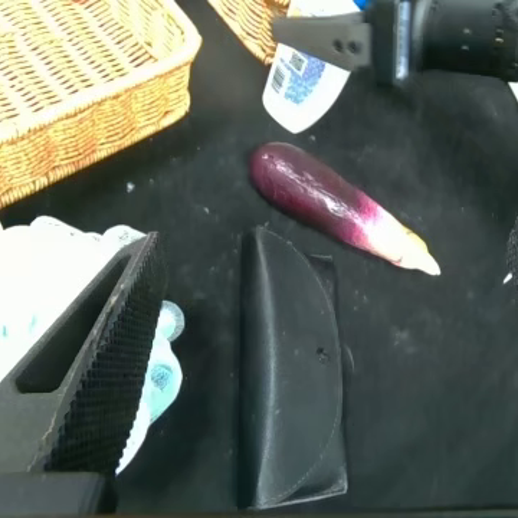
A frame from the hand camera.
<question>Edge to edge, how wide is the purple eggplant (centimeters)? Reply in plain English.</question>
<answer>To grasp the purple eggplant, the gripper must open about 4.0 cm.</answer>
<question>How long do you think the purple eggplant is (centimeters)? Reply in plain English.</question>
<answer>End to end, the purple eggplant spans about 17.6 cm.</answer>
